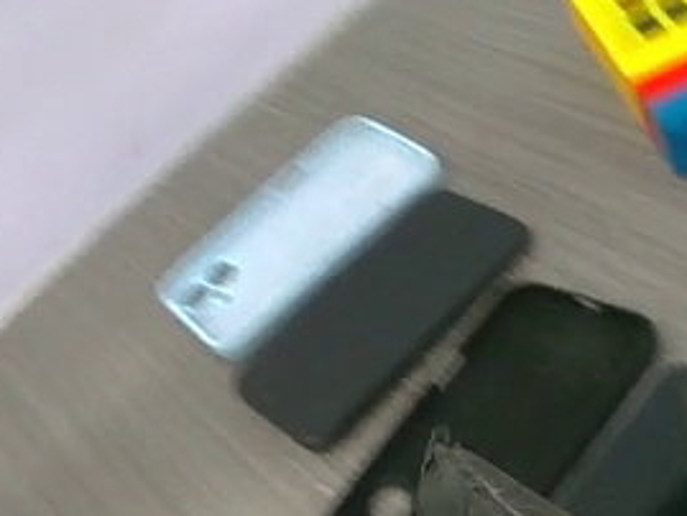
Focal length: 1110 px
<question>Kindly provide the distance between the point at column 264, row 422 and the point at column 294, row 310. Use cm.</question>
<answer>~6.2 cm.</answer>
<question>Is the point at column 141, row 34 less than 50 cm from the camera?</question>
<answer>Nope.</answer>
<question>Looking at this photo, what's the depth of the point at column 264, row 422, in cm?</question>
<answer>~52.0 cm.</answer>
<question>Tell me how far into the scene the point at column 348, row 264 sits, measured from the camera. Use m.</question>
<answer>~0.559 m.</answer>
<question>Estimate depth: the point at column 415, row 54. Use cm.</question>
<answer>~67.1 cm.</answer>
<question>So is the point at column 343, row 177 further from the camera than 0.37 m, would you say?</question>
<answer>Yep.</answer>
